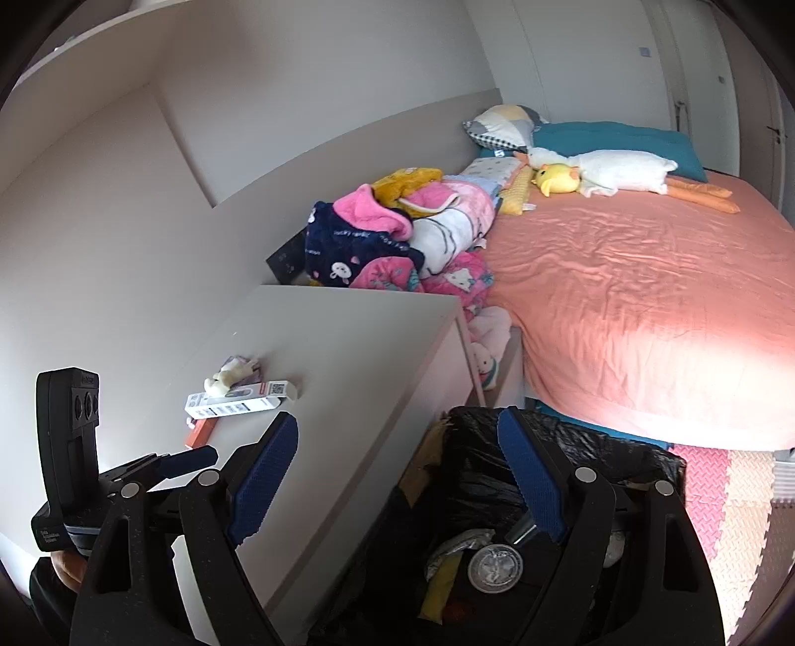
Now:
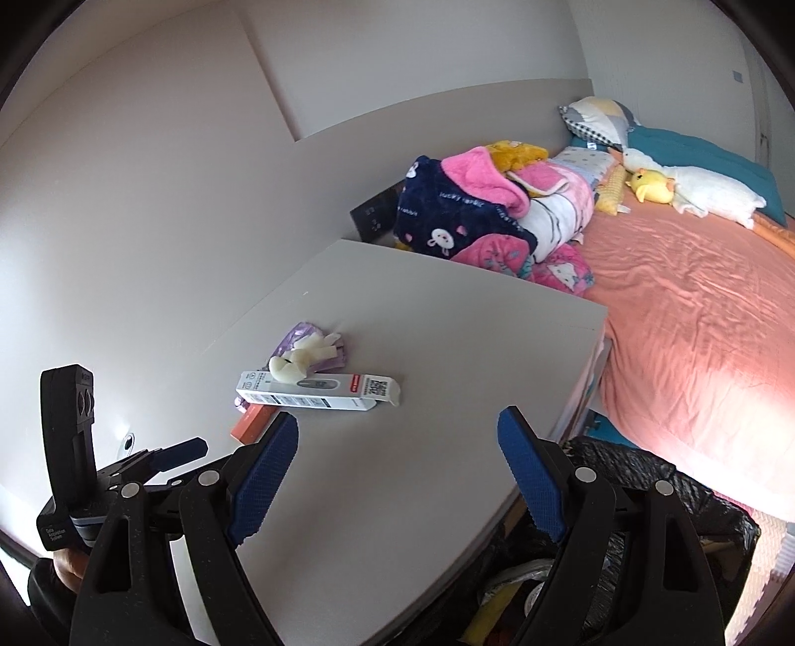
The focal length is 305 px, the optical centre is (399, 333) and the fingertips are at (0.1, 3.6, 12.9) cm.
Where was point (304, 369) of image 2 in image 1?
[227, 385]
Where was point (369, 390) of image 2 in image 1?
[272, 391]
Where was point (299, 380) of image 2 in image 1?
[225, 393]
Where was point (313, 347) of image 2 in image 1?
[234, 368]
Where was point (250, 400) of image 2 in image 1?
[196, 417]
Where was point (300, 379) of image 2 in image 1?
[226, 392]
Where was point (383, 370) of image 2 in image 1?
[284, 378]
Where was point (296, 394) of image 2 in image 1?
[224, 403]
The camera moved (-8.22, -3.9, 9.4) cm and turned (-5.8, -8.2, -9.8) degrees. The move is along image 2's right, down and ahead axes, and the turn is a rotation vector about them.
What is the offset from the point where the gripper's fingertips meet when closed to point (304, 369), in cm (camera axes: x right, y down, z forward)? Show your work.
Same point in image 1: (227, 385)
Lens distortion: large, but it has little effect on this depth
Corrected for the turn = (227, 385) rotated by (5.8, 8.2, 9.8) degrees = (278, 327)
Parallax in y = 327 − 369 = -42 px
Pixels from centre = 327 − 333 = -6 px
Depth = (focal length × move down − pixels from centre × move ahead) / parallax = (305 × (-3.9) − (-6) × 9.4) / (-42) = (-1189.5 − (-56.4)) / (-42) = -1133.1 / (-42) = 27.0 cm
Right of the camera ≈ -8.8 cm
Down from the camera ≈ 3.3 cm
From the fingertips = (right, down, depth) − fingertips = (-8.8, 3.3, 27.0) − (0.1, 3.6, 12.9) = (-8.9, -0.3, 14.1) cm
If I closed now, would that point be between the fingertips? no
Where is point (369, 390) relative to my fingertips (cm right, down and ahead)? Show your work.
Same point in image 1: (272, 391)
Lens distortion: too large to triangulate
Estimated depth ≈ 26.5 cm
Right of the camera = (x − centre x) × depth / focal length = (369 − 399) × 26.5 / 305 = -2.6 cm
Down from the camera = (y − centre y) × depth / focal length = (390 − 333) × 26.5 / 305 = 5.0 cm
From the fingertips = (right, down, depth) − fingertips = (-2.6, 5.0, 26.5) − (0.1, 3.6, 12.9) = (-2.7, 1.4, 13.6) cm
If I closed now, would that point be between the fingertips? no
